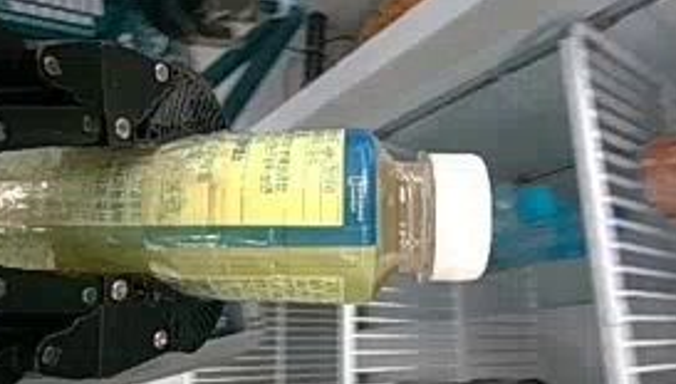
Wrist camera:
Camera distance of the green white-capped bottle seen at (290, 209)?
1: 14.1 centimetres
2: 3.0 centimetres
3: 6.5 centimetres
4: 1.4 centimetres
1

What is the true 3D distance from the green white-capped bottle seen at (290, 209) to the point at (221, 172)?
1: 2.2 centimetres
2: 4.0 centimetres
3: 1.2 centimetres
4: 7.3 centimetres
1

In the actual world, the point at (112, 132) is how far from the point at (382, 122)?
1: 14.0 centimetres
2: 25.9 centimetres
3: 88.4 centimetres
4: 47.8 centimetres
4

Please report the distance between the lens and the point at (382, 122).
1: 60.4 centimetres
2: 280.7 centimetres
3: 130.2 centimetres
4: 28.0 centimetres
1

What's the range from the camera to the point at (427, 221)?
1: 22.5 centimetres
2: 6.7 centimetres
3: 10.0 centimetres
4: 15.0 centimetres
4

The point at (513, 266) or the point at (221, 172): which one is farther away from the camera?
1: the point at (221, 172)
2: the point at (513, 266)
2

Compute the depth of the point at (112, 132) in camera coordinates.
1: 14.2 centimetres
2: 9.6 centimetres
1

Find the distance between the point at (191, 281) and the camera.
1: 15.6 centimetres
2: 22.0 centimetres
1

